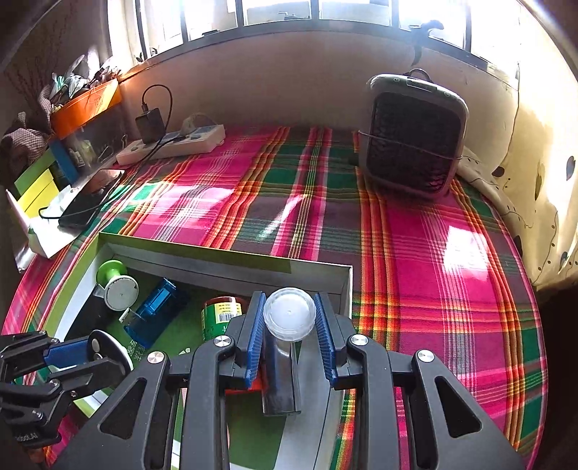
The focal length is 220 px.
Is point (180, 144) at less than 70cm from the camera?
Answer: yes
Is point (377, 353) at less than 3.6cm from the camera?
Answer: no
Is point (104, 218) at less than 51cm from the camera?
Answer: yes
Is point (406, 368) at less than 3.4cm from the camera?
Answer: no
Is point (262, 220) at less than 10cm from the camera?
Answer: no
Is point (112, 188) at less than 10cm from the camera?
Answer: no
